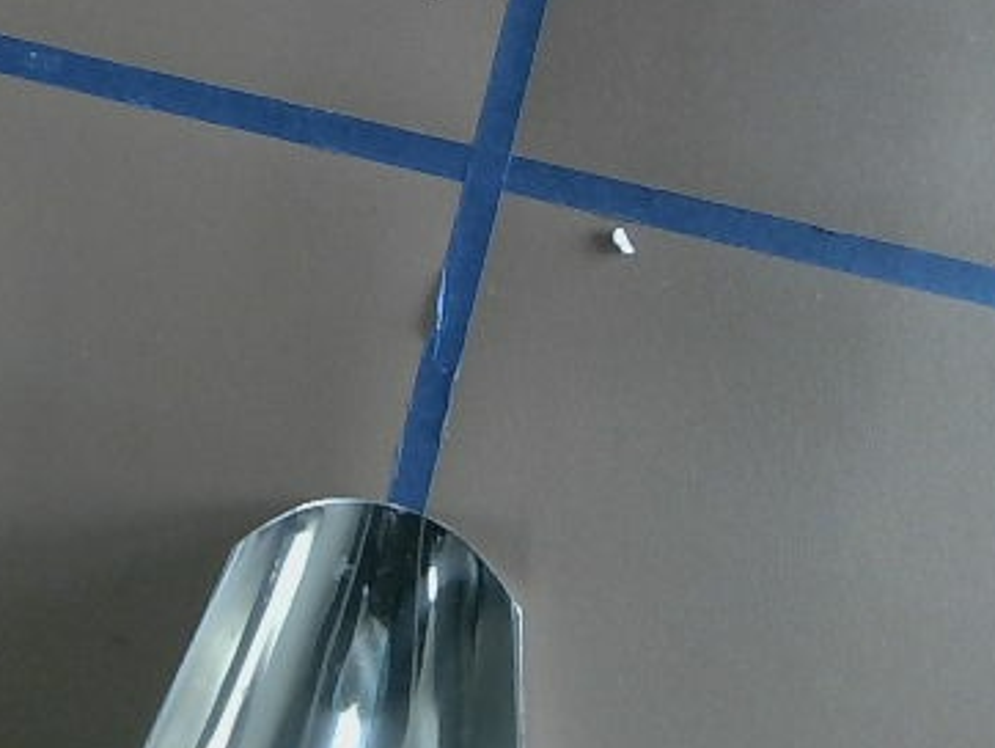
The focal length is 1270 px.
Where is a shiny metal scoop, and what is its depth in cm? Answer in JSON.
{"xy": [339, 721], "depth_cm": 30.3}
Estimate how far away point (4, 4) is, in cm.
33.6
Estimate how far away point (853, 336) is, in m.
0.33
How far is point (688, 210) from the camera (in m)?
0.33
